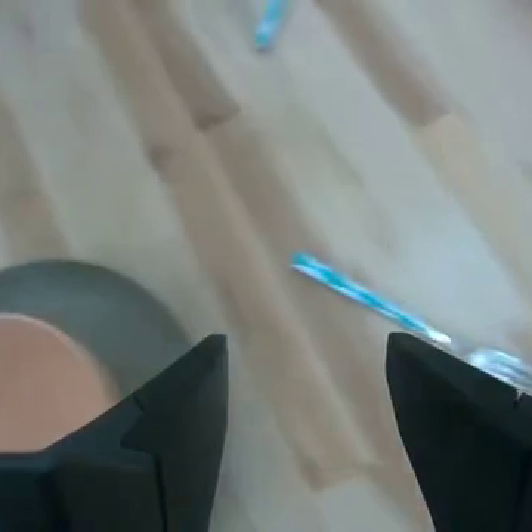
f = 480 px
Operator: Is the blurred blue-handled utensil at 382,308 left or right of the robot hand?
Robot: right
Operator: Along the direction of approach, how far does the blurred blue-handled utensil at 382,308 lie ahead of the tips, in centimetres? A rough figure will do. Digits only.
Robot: 18
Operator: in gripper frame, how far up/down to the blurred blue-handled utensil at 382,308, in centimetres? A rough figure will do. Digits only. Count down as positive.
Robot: 8
